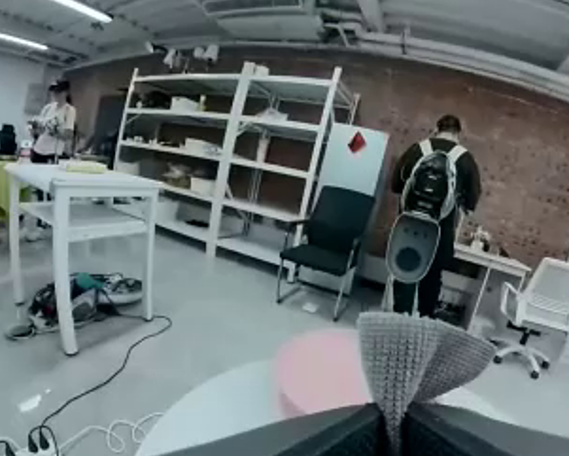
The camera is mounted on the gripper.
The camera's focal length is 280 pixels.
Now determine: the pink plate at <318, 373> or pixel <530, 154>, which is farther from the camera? pixel <530, 154>
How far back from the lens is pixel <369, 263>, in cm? 284.4
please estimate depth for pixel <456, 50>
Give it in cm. 203.4
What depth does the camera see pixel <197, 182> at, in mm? 3080
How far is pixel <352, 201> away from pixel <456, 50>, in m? 1.676
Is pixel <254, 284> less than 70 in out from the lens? no
